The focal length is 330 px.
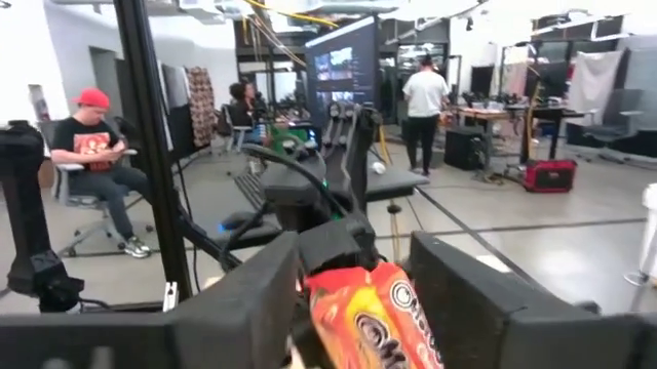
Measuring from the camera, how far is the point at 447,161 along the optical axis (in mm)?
5147

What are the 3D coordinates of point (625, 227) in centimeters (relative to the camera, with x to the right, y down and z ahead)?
(262.6, 35.4, 288.1)

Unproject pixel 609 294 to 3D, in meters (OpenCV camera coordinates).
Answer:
(1.737, 0.663, 2.017)

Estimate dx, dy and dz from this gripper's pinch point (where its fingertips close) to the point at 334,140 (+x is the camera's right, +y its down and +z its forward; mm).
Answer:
(2, -86, 386)

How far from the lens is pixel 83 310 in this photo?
684 millimetres

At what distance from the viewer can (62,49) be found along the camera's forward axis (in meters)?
4.018

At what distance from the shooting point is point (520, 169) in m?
4.117

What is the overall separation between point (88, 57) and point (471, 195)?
518.3 cm

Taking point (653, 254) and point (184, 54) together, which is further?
point (184, 54)

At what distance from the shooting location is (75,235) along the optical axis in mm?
3167

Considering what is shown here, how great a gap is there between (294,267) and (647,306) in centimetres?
268.6

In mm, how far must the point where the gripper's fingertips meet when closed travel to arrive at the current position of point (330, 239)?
178

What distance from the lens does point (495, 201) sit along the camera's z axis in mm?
3581

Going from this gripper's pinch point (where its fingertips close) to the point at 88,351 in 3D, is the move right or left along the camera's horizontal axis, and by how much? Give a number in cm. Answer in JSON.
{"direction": "left", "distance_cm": 3.5}

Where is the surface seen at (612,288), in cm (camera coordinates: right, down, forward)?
(180.3, 64.1, 207.0)

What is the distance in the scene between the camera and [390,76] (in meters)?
5.513

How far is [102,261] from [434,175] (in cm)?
391.3

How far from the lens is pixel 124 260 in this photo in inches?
107.52

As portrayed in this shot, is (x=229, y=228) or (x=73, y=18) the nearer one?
(x=229, y=228)

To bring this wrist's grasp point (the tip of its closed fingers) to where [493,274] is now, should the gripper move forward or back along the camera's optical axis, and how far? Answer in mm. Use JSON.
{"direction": "back", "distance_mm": 35}

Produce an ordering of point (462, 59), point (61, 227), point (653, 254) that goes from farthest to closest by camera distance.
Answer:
point (462, 59) → point (61, 227) → point (653, 254)

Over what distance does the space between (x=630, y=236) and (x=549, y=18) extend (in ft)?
12.058

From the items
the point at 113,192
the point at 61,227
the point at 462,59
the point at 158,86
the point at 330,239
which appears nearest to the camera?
the point at 330,239

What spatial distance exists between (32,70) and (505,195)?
5702 millimetres

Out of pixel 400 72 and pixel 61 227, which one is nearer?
pixel 61 227

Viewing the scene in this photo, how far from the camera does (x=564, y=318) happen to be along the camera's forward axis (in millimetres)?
53

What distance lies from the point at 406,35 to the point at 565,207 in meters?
3.524
